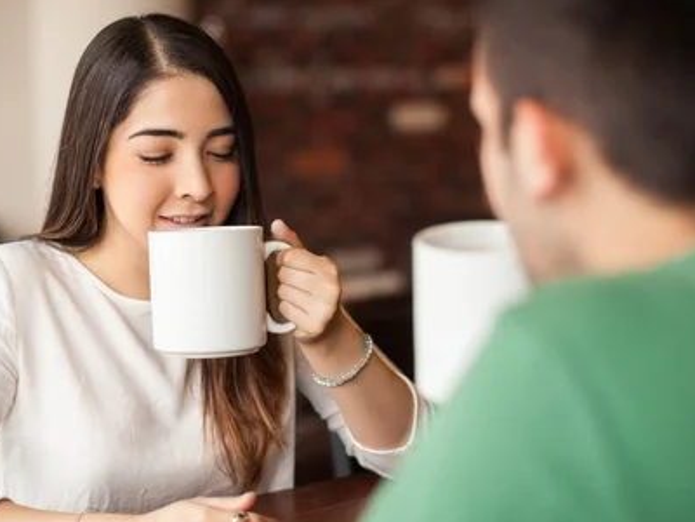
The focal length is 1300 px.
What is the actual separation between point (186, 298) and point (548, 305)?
653mm

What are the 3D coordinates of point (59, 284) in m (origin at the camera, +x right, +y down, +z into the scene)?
(-0.34, 0.03, 1.52)

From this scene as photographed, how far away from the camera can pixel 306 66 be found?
448 centimetres

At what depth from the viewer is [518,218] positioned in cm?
83

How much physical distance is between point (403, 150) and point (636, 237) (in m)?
3.96

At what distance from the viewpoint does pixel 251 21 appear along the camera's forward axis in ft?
14.3

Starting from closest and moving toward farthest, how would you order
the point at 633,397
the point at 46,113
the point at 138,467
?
the point at 633,397
the point at 138,467
the point at 46,113

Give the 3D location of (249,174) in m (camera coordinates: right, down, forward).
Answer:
(-0.12, -0.10, 1.54)

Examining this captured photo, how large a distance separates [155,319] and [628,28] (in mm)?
693

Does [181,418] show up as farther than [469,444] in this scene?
Yes

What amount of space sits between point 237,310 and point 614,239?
588 millimetres

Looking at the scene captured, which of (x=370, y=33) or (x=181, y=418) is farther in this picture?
(x=370, y=33)

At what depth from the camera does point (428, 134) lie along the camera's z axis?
4.74 meters

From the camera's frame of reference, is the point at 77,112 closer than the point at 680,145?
No

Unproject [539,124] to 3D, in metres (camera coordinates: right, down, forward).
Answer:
(0.11, -0.08, 0.77)

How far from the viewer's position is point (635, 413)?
2.13 feet

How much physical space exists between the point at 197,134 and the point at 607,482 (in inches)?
35.9

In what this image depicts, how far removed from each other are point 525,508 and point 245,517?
1.76ft

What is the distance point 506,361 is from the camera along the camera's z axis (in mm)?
670

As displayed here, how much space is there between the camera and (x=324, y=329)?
4.69 feet

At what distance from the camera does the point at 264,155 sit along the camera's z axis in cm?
444

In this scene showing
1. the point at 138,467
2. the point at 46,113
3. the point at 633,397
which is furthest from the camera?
the point at 46,113

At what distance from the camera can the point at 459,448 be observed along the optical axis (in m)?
0.68
